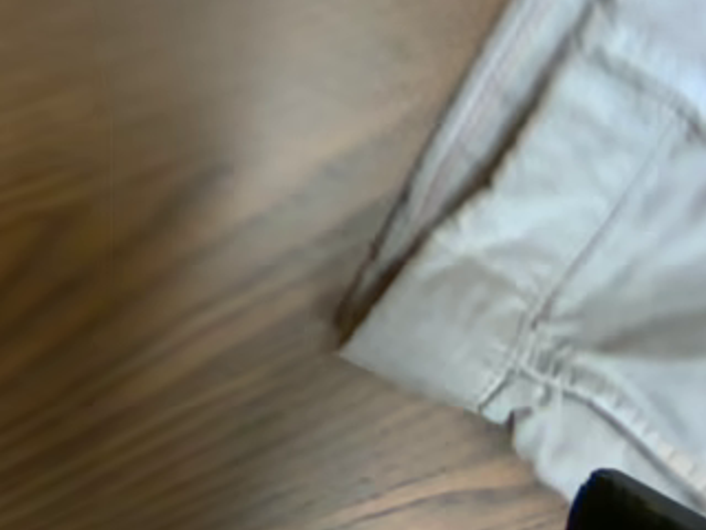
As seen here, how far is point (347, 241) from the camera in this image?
0.747 ft

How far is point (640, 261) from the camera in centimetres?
24.3

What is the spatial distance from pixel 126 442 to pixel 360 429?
0.247 feet

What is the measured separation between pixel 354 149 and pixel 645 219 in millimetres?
94

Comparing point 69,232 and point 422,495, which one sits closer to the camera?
point 69,232

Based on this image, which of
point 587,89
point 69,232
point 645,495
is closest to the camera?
point 645,495

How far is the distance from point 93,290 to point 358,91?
0.336ft

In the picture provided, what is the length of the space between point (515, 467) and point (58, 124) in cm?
18.3

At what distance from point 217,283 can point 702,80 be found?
0.532 feet

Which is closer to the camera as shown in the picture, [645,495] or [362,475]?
[645,495]

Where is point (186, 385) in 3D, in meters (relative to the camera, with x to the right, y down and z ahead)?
(-0.053, 0.038, 0.224)

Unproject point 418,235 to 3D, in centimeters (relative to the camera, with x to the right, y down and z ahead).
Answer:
(1.9, -0.9, 23.2)

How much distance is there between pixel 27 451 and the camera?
8.52 inches

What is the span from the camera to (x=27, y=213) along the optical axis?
20.7cm

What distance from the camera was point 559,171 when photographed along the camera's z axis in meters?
0.233

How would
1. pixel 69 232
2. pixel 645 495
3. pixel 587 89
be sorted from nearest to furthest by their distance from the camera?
1. pixel 645 495
2. pixel 69 232
3. pixel 587 89

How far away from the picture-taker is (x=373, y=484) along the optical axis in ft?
0.787

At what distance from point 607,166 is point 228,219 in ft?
0.385

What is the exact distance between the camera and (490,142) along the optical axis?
232mm

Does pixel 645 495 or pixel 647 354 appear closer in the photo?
pixel 645 495

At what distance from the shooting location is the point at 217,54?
21.2 cm

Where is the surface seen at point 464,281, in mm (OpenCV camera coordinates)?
(34, 5, 236)

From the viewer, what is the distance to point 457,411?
9.53 inches
